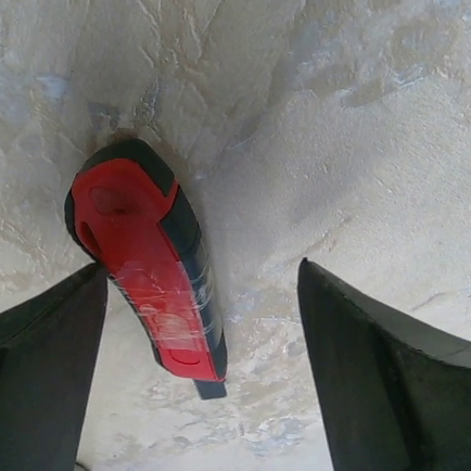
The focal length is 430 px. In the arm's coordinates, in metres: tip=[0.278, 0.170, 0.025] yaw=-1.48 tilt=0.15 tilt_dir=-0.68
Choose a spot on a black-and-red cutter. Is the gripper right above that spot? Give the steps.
Black-and-red cutter: at (129, 215)
Going straight down, the gripper lands at: (201, 268)
Offset right in the image ≈ -0.021 m
Offset up in the image ≈ 0.032 m
Image right, in the arm's axes = (cos(yaw), sin(yaw)) = (cos(-1.48), sin(-1.48)) = (0.091, -0.996)
Image up, in the arm's axes = (-sin(yaw), cos(yaw)) = (0.996, 0.091)
Move = offset right × image right + offset up × image up = -0.021 × (0.091, -0.996) + 0.032 × (0.996, 0.091) = (0.030, 0.024) m
Goal = tip + move = (0.278, 0.170) + (0.030, 0.024) = (0.308, 0.194) m
Distance to move = √(0.030² + 0.024²) = 0.038 m
Lined up (within 0.02 m)? 0.038 ≥ 0.02, so no
